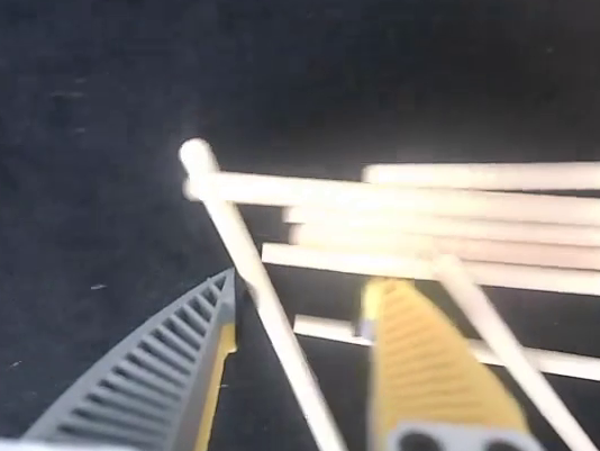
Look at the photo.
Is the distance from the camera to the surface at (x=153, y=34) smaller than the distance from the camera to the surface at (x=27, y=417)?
Yes.

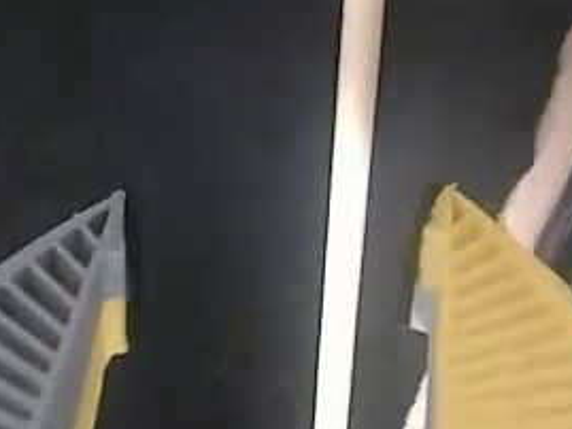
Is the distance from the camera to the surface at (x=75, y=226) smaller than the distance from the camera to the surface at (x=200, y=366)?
Yes.

